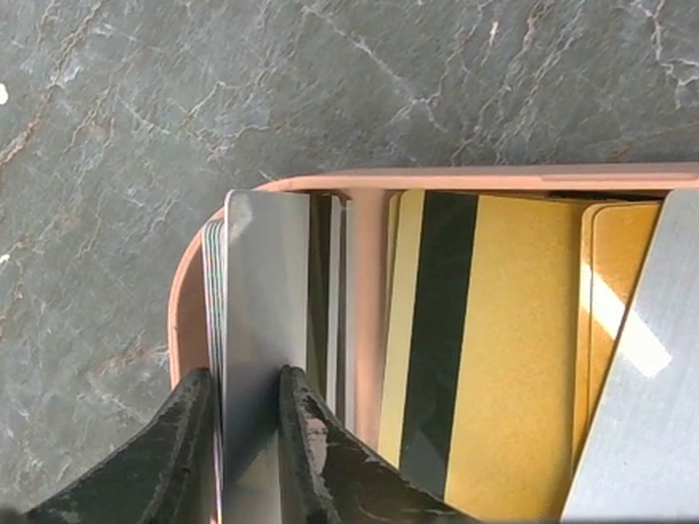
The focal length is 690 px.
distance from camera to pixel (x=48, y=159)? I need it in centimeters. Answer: Its depth is about 21.5 cm.
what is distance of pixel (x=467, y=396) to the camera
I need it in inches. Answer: The depth is 6.9 in.
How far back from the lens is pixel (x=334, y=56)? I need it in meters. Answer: Close to 0.184 m.
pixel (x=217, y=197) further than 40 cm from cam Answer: no
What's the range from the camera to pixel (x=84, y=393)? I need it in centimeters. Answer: About 22.8 cm from the camera.
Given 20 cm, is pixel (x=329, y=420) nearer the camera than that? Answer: yes
